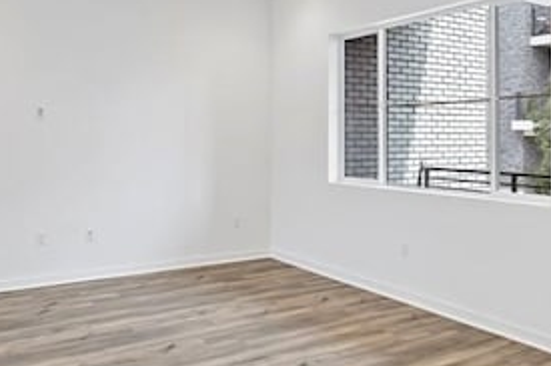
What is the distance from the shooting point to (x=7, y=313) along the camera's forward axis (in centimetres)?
455

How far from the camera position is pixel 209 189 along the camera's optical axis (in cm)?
613

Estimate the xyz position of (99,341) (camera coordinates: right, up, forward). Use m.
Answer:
(-1.16, -1.02, 3.95)

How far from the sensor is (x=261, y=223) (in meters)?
6.48

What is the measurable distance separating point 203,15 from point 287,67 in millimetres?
1040

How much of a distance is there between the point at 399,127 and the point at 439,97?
0.54m

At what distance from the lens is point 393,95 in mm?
5309

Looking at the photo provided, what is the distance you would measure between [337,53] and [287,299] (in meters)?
2.37

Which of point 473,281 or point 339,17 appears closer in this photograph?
point 473,281

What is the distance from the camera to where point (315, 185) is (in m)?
5.80

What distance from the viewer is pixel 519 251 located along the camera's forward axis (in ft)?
12.6

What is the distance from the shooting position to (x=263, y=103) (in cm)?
640

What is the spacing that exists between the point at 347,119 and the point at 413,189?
3.75ft

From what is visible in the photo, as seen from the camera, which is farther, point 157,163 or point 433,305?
point 157,163

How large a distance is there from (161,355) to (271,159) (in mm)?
3110

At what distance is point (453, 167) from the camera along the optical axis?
4696 mm

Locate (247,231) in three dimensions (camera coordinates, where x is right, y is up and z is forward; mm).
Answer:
(-302, -498, 6391)

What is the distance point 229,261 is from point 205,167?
1.03m

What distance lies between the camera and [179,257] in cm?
601

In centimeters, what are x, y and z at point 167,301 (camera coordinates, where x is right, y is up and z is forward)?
(-88, -94, 486)

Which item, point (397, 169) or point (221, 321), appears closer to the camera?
point (221, 321)
